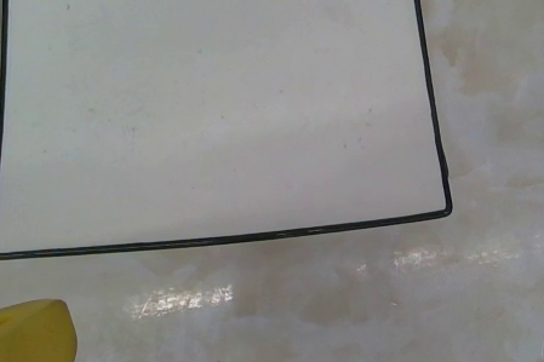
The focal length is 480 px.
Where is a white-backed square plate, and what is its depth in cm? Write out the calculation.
Pixel: (211, 53)
Opposite edges: (3, 59), (428, 59)
Span in pixels = 428 − 3 = 425 px
Actual span ≈ 24.1 cm
Depth = focal length × actual span / span in pixels = 480 × 24.1 / 425 = 27.2 cm
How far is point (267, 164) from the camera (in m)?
0.26
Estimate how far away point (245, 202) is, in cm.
25.6
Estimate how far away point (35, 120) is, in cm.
26.5
